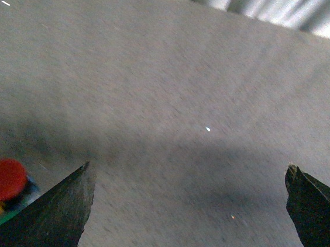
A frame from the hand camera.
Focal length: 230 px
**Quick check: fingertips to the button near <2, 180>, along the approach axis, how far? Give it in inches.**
about 2.2 inches

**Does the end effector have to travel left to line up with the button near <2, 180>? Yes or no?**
yes

